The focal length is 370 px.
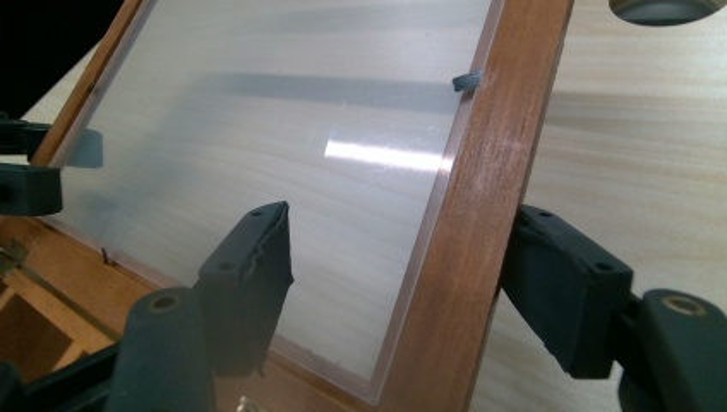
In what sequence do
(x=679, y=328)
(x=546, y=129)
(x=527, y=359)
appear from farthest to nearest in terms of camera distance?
(x=546, y=129) → (x=527, y=359) → (x=679, y=328)

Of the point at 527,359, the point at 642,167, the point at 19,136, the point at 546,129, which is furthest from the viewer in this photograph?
the point at 19,136

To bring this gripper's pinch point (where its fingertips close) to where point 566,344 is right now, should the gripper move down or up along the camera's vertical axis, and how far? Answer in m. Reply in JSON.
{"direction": "down", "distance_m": 0.020}

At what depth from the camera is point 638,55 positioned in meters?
0.176

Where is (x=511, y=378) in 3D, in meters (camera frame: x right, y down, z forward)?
(0.051, 0.059, 0.127)

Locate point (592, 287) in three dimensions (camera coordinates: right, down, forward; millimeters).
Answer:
(41, 15, 66)

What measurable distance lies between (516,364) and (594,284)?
2.99 inches

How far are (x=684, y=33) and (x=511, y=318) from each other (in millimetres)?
160

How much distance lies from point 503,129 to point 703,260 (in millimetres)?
98

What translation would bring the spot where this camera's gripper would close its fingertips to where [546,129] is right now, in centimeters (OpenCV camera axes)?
(7.6, -4.2, 6.0)

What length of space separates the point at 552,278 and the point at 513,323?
0.224 ft

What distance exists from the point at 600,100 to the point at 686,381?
0.157m

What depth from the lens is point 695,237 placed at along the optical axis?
0.130 meters

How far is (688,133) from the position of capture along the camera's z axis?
0.490 ft

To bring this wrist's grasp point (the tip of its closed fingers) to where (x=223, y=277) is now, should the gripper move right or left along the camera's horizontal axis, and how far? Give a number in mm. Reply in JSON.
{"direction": "left", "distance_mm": 34}

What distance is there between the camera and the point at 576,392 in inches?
4.67

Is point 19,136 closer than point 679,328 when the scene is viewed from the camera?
No

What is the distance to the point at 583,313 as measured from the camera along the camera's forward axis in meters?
0.068

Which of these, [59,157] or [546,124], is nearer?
[546,124]

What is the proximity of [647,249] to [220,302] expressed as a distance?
0.144 metres

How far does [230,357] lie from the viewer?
69 millimetres

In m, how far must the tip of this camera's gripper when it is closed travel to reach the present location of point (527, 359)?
0.069

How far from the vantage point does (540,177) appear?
6.33 inches

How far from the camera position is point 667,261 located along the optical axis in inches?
5.07

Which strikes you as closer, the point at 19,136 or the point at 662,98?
the point at 662,98

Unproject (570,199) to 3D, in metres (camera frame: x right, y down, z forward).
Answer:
(0.085, -0.002, 0.152)

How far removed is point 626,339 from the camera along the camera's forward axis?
0.064 metres
